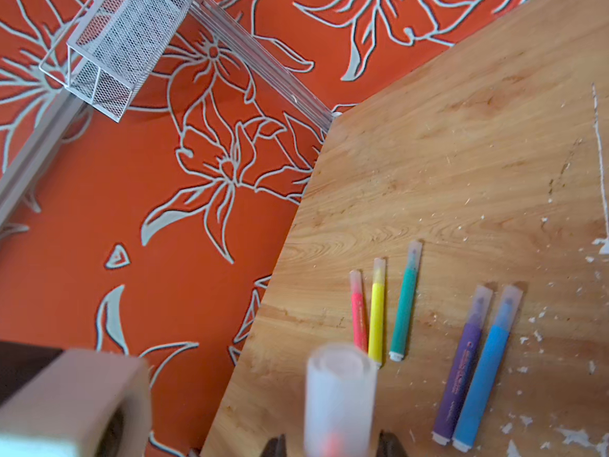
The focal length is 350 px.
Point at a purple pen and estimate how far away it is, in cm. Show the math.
Position in the image: (460, 367)
Opposite edges: (439, 443), (487, 287)
Size in pixels = sqrt((487 - 439)**2 + (443 - 287)**2) = 163 px
Physical size ~ 13.6 cm
Depth = focal length * physical size / size in pixels = 350 * 13.6 / 163 = 29.2 cm
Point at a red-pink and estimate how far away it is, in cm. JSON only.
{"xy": [358, 312], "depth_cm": 44.5}
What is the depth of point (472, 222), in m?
0.384
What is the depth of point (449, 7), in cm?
55.6
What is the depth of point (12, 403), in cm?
7.3
